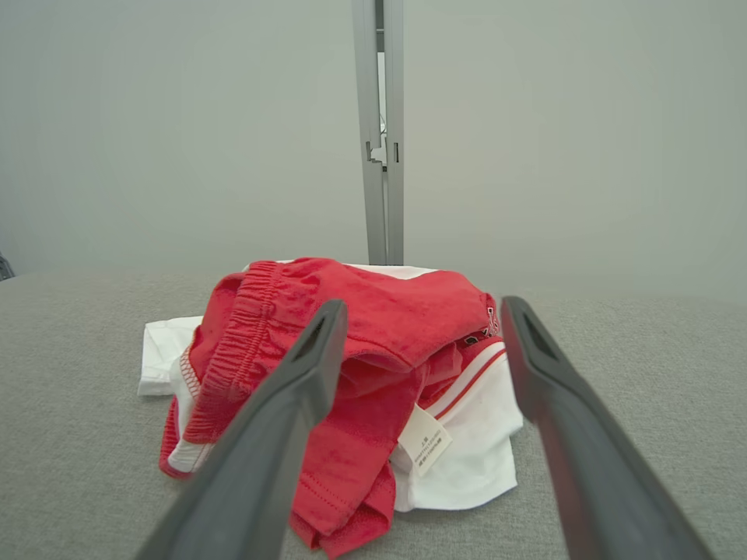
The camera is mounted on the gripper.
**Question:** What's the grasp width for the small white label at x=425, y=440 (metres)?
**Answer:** Maybe 0.025 metres.

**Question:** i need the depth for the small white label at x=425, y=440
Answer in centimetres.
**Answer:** 21.1 centimetres or so.

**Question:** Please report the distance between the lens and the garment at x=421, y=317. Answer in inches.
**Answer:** 8.1 inches or so.

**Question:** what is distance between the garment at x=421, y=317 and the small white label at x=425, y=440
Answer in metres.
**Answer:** About 0.069 metres.

